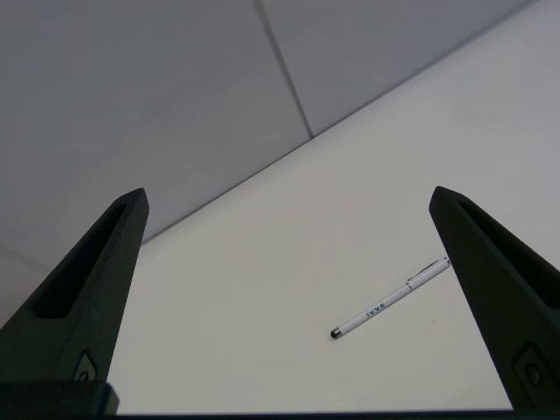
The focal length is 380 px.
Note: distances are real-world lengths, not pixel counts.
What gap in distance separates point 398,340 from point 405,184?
180mm

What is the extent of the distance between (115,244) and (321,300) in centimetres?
34.7

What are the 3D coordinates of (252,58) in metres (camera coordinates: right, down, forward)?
(-0.030, -0.163, 0.405)

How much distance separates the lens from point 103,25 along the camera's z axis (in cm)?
32.0

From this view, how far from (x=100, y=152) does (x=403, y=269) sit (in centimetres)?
35.0

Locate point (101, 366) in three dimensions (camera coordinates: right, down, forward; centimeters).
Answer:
(-3.9, 3.4, 7.9)

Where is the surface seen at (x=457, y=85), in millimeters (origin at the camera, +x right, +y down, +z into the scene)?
(230, -162, 496)

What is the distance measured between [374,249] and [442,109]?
210mm

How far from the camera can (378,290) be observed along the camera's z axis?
0.398 meters

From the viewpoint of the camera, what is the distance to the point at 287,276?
440 mm

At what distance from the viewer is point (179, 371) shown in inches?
16.80

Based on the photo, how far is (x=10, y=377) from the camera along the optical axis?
5.8cm

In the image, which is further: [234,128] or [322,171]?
[322,171]

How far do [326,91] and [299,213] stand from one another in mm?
160

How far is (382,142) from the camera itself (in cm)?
49.2

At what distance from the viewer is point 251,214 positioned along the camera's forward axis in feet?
1.654

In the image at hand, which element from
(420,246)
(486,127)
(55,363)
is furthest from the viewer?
(486,127)

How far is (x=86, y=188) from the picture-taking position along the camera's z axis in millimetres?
428

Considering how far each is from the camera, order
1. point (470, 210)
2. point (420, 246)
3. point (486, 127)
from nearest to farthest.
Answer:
point (470, 210) < point (420, 246) < point (486, 127)

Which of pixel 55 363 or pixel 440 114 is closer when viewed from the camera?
pixel 55 363

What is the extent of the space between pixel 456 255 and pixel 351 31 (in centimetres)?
39.7

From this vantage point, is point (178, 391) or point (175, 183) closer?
point (178, 391)

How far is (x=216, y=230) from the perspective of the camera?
0.511 m
